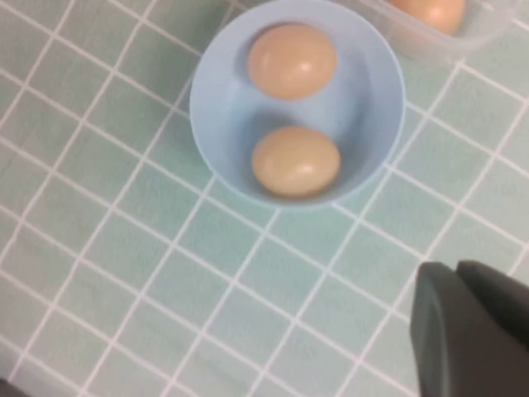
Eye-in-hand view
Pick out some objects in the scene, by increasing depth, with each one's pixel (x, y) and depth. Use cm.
brown egg: [293, 161]; 28.5 cm
brown egg: [288, 61]; 28.8 cm
clear plastic container: [483, 21]; 31.8 cm
light blue bowl: [361, 109]; 31.9 cm

